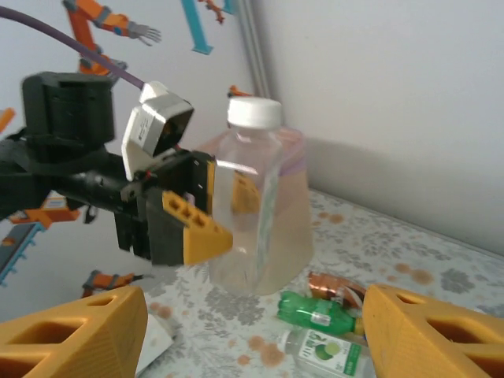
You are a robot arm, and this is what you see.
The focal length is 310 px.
- Sanity check: how long is the cap at (x=257, y=113) really?
[A] 6.7 cm
[B] 2.3 cm
[C] 3.9 cm
[D] 1.4 cm
- [C] 3.9 cm
- How far off is the green bottle from whoever took this picture?
[A] 110.9 cm
[B] 55.4 cm
- [B] 55.4 cm
- From this vantage point, how far off is the cap at (x=257, y=113)?
[A] 10.9 cm
[B] 5.5 cm
[C] 2.8 cm
[D] 21.7 cm
- [D] 21.7 cm
- How much is the distance from the cap at (x=257, y=113) to the green bottle at (x=323, y=315)?
[A] 69.4 cm
[B] 45.5 cm
[C] 29.9 cm
[D] 19.6 cm
- [B] 45.5 cm
